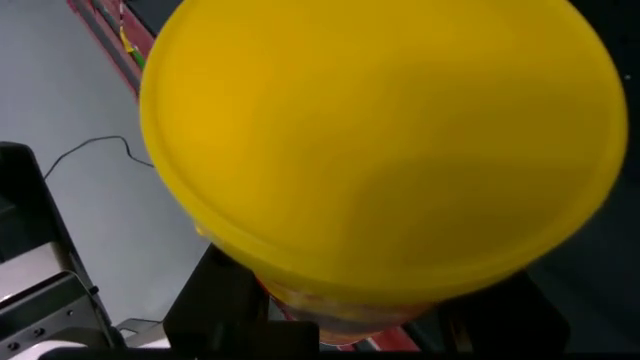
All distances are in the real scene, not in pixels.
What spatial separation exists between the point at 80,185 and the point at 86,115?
0.367 m

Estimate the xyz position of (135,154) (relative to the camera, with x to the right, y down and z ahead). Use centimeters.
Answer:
(-80.6, -11.5, 143.5)

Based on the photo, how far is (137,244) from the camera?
49.68 inches

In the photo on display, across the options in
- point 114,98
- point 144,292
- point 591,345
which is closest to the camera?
point 591,345

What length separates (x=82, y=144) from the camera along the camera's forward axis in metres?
1.474

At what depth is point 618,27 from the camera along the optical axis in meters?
0.285

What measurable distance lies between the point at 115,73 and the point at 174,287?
1.162 metres

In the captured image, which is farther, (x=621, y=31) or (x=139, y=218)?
(x=139, y=218)

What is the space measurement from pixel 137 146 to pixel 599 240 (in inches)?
62.14

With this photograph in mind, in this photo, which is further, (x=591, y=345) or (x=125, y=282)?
(x=125, y=282)

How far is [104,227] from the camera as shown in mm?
1302

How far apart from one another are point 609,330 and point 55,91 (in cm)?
207.7

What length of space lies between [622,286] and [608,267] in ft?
0.054

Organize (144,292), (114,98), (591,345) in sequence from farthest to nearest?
(114,98)
(144,292)
(591,345)

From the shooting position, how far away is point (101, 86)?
63.46 inches

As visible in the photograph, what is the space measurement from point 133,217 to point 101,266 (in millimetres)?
208

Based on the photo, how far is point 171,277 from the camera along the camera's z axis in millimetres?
1200

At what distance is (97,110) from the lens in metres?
1.548

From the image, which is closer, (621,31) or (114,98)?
(621,31)

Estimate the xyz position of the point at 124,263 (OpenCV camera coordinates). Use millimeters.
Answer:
(-734, 314, 1234)

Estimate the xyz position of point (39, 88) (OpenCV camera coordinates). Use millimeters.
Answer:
(-1349, -446, 1575)

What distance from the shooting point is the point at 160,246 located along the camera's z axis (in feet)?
4.102

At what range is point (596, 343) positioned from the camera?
0.254 metres
